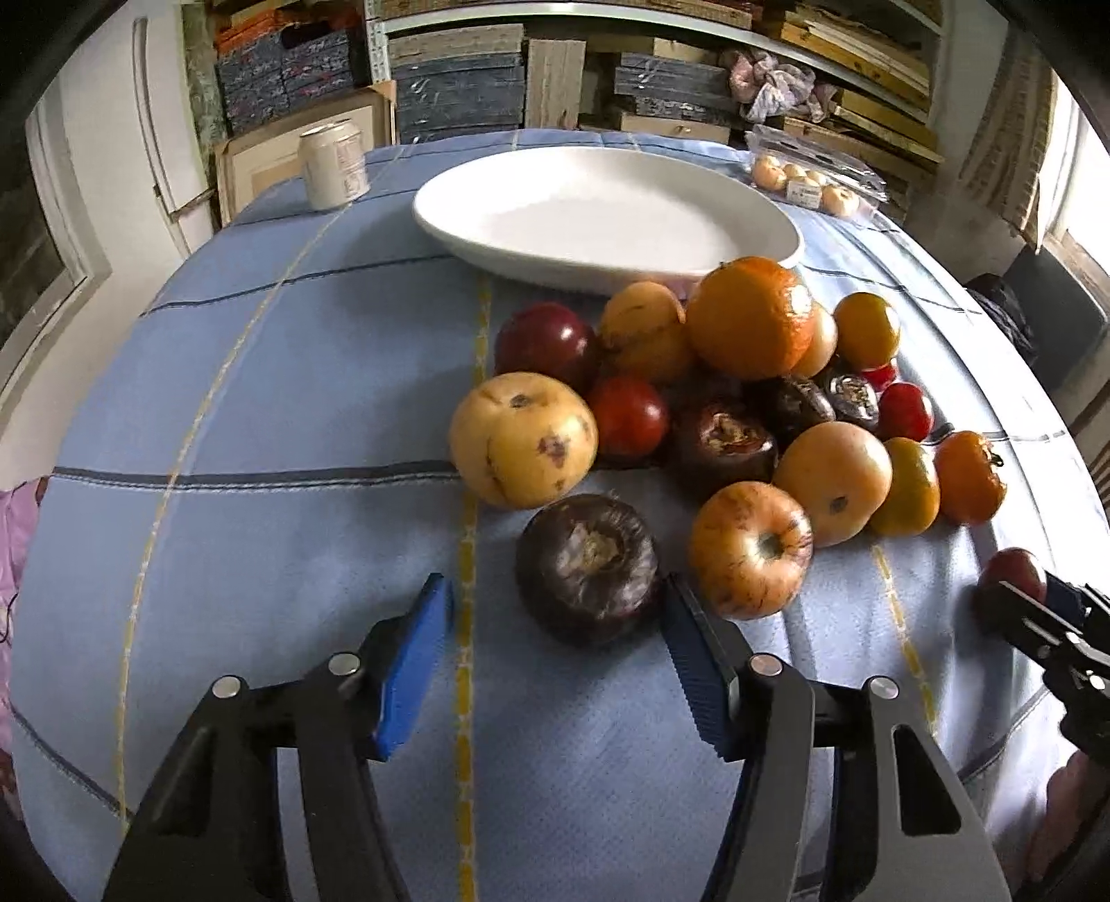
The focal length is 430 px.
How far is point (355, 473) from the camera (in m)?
0.15
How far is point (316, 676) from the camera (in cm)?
6.6
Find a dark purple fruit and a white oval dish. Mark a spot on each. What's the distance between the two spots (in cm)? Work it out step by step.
Dark purple fruit: pixel (590, 569), depth: about 10.9 cm
White oval dish: pixel (604, 209), depth: about 27.9 cm
Gap across the image: about 22.8 cm
Depth gap = 27.9 - 10.9 = 17.0 cm
Total distance = sqrt(gap across the image^2 + depth gap^2) = sqrt(22.8^2 + 17.0^2) = 28.4 cm
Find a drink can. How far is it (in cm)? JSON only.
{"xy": [334, 164], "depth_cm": 27.7}
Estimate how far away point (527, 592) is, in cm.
10.9
